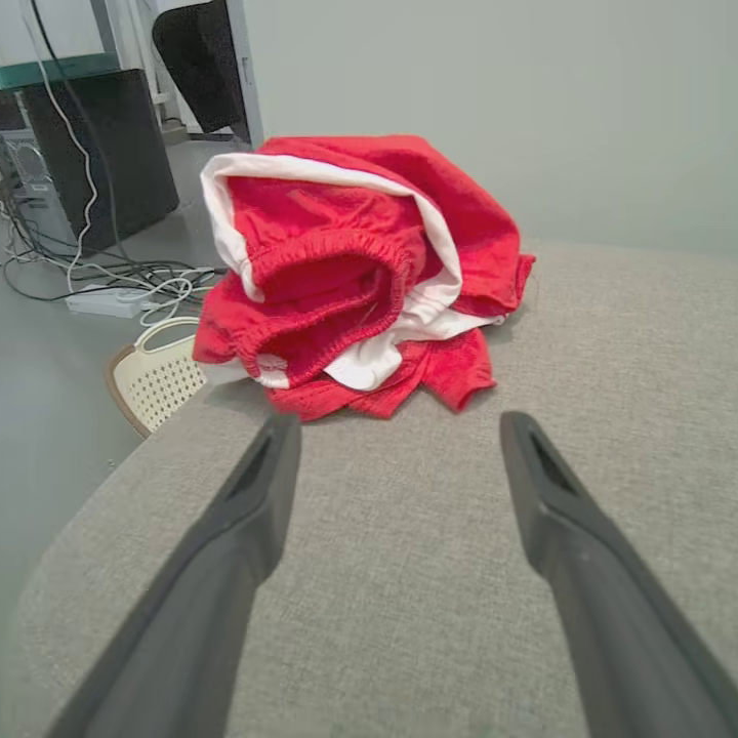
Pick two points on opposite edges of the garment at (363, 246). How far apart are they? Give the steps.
Real span ~ 15.8 cm
Edges: (363, 137), (363, 410)
Apparent span = 410 - 137 = 273 px
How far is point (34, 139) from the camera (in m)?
1.090
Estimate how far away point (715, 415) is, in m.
0.246
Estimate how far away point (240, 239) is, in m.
0.264
